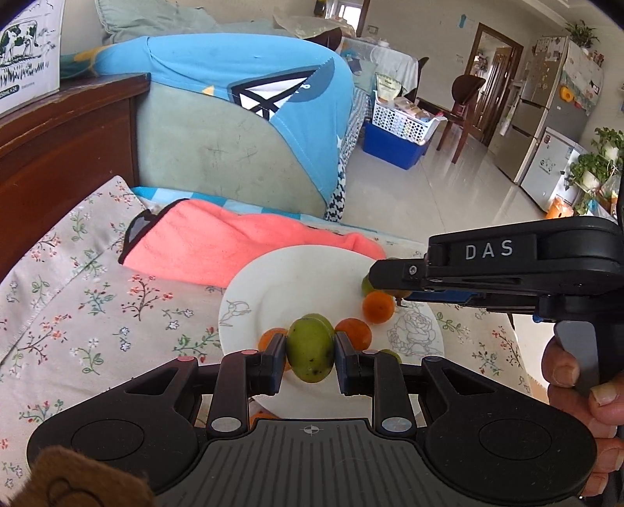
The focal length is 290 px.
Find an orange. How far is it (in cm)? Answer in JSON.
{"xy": [358, 331], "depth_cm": 22.8}
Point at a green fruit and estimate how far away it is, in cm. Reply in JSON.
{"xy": [308, 340], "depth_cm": 13.7}
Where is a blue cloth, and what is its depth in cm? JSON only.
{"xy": [224, 66], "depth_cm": 29.2}
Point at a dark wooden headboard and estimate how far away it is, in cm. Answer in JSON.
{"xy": [94, 131], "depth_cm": 25.9}
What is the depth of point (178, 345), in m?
0.214
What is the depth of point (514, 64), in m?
2.734
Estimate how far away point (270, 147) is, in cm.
35.9
